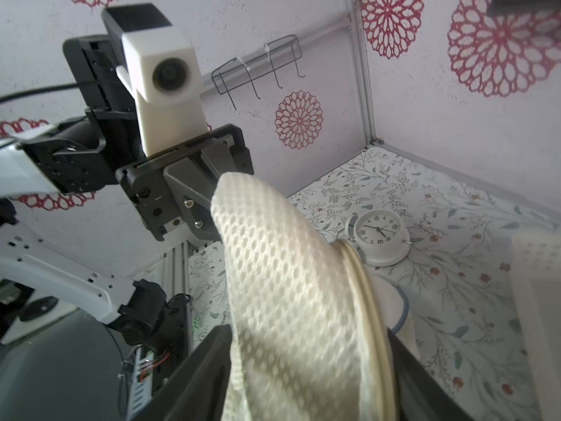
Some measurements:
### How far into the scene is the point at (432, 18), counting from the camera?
~47.7 centimetres

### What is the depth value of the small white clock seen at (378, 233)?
~47.4 centimetres

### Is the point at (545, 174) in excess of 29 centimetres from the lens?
yep

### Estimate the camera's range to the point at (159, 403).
~6.4 centimetres

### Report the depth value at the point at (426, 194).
~55.3 centimetres

